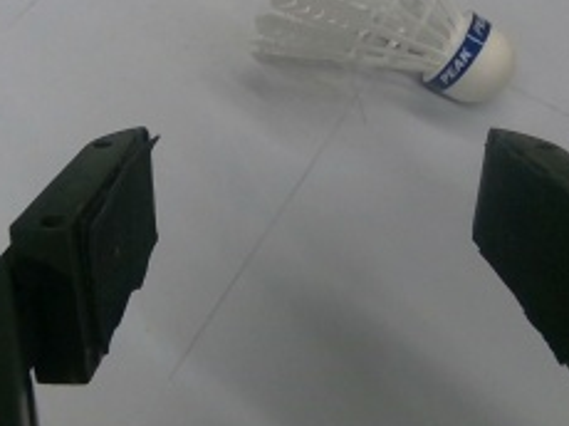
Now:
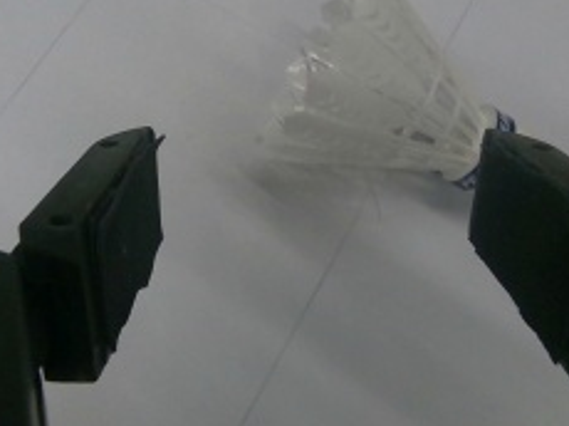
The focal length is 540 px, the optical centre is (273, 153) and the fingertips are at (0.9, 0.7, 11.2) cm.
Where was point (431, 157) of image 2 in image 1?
[407, 60]
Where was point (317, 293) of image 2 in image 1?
[303, 182]
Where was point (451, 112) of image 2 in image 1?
[423, 16]
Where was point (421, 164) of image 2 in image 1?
[399, 67]
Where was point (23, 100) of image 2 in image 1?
[37, 10]
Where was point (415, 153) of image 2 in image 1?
[393, 57]
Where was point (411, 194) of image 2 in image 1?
[392, 100]
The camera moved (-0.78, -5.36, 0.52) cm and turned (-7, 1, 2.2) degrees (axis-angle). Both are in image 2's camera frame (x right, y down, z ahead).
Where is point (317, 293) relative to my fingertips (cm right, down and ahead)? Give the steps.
Match in image 1: (303, 182)
Lens distortion: small
Without the rotation = (303, 182) rotated by (7, -1, -2.2) degrees = (293, 115)
Shift in y = 115 − 293 = -178 px
Pixels from centre = 115 − 153 = -38 px
Depth = (focal length × move down − pixels from centre × move ahead) ÷ shift = (540 × (-5.36) − (-38) × 0.52) ÷ (-178) = (-2894.4 − (-19.76)) ÷ (-178) = -2874.64 ÷ (-178) = 16.1 cm
Right of the camera = (x − centre x) × depth ÷ focal length = (317 − 273) × 16.1 ÷ 540 = 1.3 cm
Down from the camera = (y − centre y) × depth ÷ focal length = (293 − 153) × 16.1 ÷ 540 = 4.2 cm
From the fingertips = (right, down, depth) − fingertips = (1.3, 4.2, 16.1) − (0.9, 0.7, 11.2) = (0.4, 3.5, 4.9) cm
Between the fingers? no
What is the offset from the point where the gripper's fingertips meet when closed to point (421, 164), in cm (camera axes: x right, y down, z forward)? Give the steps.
Match in image 1: (399, 67)
Lens distortion: small
Without the rotation = (399, 67) rotated by (7, -1, -2.2) degrees = (388, -7)
Shift in y = -7 − 164 = -171 px
Pixels from centre = -7 − 153 = -160 px
Depth = (focal length × move down − pixels from centre × move ahead) ÷ shift = (540 × (-5.36) − (-160) × 0.52) ÷ (-171) = (-2894.4 − (-83.2)) ÷ (-171) = -2811.2 ÷ (-171) = 16.4 cm
Right of the camera = (x − centre x) × depth ÷ focal length = (421 − 273) × 16.4 ÷ 540 = 4.5 cm
Down from the camera = (y − centre y) × depth ÷ focal length = (164 − 153) × 16.4 ÷ 540 = 0.3 cm
From the fingertips = (right, down, depth) − fingertips = (4.5, 0.3, 16.4) − (0.9, 0.7, 11.2) = (3.6, -0.4, 5.2) cm
Between the fingers? no
